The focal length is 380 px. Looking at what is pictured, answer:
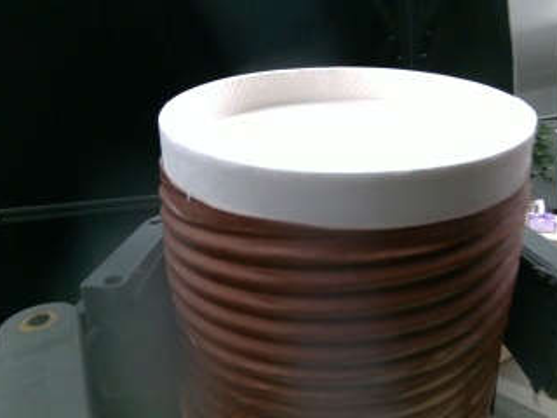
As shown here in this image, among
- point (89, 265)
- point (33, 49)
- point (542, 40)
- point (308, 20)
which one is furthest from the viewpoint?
point (542, 40)

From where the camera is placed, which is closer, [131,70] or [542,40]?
[131,70]

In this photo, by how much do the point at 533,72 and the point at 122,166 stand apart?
16.392ft

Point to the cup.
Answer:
(343,262)

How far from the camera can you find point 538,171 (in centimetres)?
423.5

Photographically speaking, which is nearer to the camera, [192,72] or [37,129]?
[37,129]

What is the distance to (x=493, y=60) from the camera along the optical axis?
130.2 centimetres

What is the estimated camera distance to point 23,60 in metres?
1.036

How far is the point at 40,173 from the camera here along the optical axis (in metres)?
1.110

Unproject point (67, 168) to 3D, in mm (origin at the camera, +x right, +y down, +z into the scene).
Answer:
(-622, -121, 1137)

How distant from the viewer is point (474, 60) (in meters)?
1.351

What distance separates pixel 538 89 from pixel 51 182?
202.33 inches

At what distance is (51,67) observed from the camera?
3.494 feet

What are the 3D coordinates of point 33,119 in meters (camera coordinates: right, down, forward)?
(-0.681, -0.250, 1.076)

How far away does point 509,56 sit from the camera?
1264 millimetres

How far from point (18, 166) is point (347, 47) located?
1178 millimetres

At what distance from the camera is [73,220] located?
1.167 meters

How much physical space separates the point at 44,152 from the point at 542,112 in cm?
506.5
